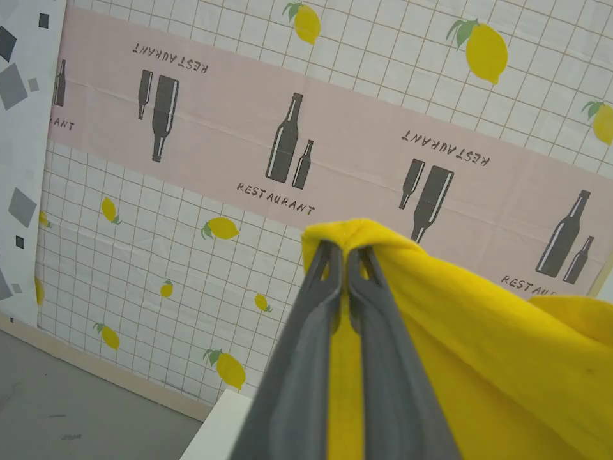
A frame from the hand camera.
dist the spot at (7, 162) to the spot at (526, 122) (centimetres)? As the crow flies, the spot at (7, 162) to the spot at (526, 122) is 116.8 centimeters.
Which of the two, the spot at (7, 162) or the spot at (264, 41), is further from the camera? In this photo, of the spot at (7, 162) and the spot at (264, 41), the more distant one is the spot at (7, 162).
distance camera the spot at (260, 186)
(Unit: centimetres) The spot at (260, 186) has a depth from the camera of 66.2 centimeters.
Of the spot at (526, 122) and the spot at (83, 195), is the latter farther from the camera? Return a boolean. true
